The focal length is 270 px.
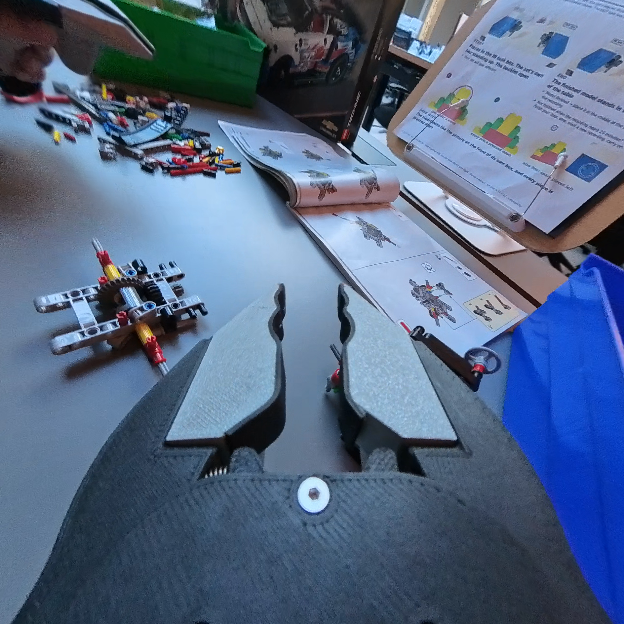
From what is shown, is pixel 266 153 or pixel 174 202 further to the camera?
pixel 266 153

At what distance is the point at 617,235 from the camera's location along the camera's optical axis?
3.969 feet

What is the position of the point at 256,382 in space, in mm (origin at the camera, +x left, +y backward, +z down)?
(16, -78, 21)

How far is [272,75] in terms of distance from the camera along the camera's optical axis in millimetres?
602

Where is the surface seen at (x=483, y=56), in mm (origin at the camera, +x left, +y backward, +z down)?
(-248, -384, -368)

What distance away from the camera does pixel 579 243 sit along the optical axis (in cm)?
32.6

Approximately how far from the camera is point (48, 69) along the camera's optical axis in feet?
1.35

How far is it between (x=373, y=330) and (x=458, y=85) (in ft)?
1.64

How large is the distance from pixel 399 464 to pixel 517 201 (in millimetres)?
425

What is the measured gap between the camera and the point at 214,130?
1.441 ft

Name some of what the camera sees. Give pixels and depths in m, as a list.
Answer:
- green bin (187, 52): 0.459 m
- open instruction booklet (372, 241): 0.341 m
- blue bin (571, 407): 0.158 m
- stand (464, 226): 0.468 m
- grey wheel (481, 359): 0.196 m

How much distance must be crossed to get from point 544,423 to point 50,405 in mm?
295

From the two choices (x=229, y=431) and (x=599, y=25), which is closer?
(x=229, y=431)

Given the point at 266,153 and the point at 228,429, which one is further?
the point at 266,153

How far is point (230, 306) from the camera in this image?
0.22 meters

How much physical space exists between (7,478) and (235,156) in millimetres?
419

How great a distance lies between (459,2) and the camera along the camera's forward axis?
185.56 inches

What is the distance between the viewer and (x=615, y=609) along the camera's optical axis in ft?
0.29
